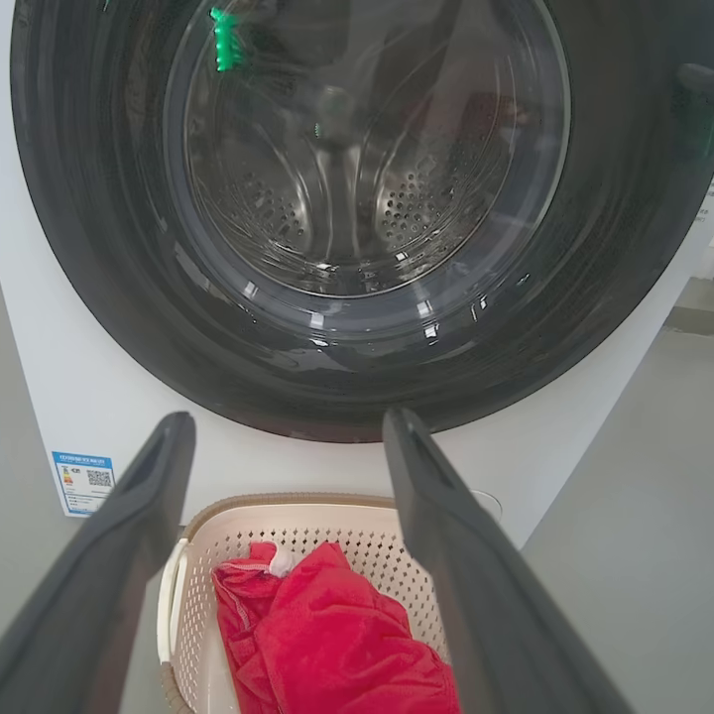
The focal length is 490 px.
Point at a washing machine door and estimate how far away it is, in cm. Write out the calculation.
Pixel: (100, 247)
Edges: (41, 221), (689, 221)
Size in pixels = 689 − 41 = 648 px
True size ≈ 45.3 cm
Distance from the camera = focal length × true size / size in pixels = 490 × 45.3 / 648 = 34.3 cm
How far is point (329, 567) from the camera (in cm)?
45.7
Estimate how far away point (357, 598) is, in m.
0.433
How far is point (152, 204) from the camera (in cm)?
37.3
